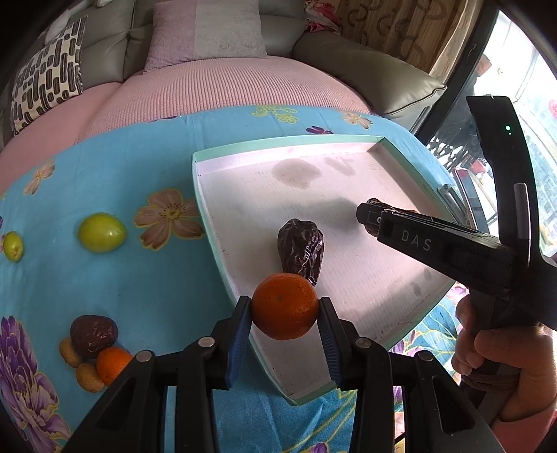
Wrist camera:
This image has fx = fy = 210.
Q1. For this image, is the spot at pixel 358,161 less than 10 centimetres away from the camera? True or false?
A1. False.

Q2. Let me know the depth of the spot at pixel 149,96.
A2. 30.1 centimetres.

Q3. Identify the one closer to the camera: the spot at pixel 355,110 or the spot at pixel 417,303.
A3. The spot at pixel 417,303.

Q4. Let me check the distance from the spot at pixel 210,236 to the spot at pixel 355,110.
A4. 51.4 centimetres.

